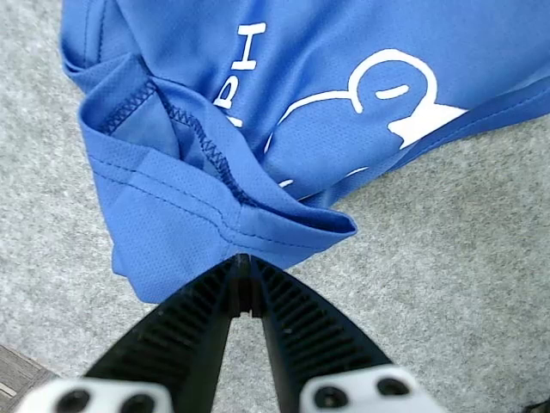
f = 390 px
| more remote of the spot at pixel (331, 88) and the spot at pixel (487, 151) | spot at pixel (487, 151) |
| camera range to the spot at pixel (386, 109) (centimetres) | 13.4 |
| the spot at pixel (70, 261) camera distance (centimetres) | 21.1 |
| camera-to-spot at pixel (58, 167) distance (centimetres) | 19.1 |
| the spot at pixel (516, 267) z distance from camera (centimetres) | 21.0 |
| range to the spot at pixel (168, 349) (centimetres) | 8.9 |
